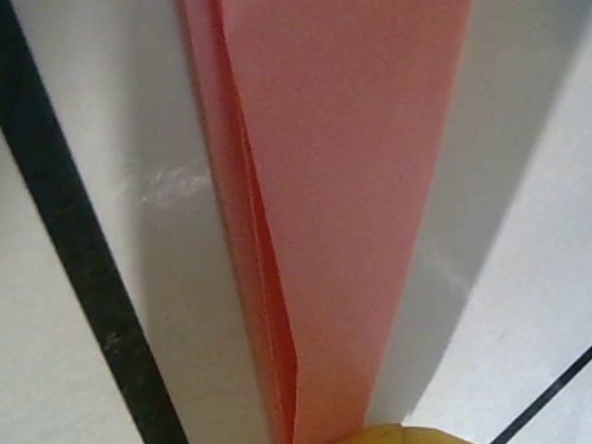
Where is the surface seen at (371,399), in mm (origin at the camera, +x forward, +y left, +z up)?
(91, -10, -23)

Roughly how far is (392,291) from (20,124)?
0.048 meters

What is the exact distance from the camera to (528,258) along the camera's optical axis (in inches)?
4.06

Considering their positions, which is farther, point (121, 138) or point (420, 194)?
point (420, 194)

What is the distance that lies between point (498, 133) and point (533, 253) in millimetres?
25

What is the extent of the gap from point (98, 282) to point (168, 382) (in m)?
0.014

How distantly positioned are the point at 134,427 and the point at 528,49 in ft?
0.209

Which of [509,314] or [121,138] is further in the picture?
[509,314]

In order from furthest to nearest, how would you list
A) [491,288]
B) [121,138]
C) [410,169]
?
[491,288] → [410,169] → [121,138]

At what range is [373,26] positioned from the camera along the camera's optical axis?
0.069 metres

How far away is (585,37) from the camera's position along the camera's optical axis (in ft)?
0.303

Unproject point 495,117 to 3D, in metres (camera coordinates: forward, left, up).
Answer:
(0.086, -0.026, 0.013)

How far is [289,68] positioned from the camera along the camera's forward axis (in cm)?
6.4

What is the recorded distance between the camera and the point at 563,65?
0.300ft

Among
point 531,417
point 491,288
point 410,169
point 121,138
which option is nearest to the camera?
point 121,138

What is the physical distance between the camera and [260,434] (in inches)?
3.14

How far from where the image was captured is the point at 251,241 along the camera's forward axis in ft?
0.226

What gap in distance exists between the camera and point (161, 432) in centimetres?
7.1

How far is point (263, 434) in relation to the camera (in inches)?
3.16

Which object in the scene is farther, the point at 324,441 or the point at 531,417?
the point at 531,417

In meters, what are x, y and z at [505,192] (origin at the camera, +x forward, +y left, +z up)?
(0.093, -0.029, 0.004)
